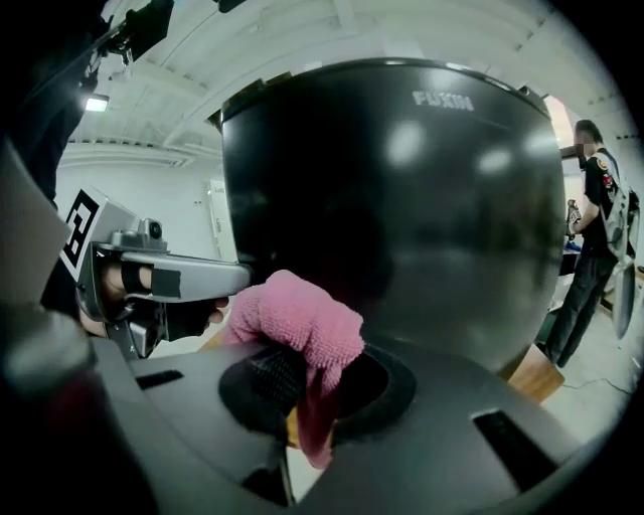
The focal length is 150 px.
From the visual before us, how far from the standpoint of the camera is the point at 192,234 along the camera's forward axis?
2546 mm

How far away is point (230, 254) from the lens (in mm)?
3408

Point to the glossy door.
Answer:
[403, 200]

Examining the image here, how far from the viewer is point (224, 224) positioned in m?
3.221

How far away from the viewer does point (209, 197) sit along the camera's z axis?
2834 mm

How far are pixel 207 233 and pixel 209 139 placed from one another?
190.5cm

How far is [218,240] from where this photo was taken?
3.097 meters

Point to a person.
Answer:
[599,221]

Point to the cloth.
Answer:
[297,317]

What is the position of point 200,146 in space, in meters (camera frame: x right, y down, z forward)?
(-1.991, -1.816, 1.828)

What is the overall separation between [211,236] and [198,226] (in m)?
0.375

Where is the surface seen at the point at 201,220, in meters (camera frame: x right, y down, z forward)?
(-2.503, -0.719, 2.720)

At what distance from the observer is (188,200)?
7.871 ft

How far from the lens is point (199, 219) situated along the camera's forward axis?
2677 mm

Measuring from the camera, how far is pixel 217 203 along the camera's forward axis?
3.023 metres
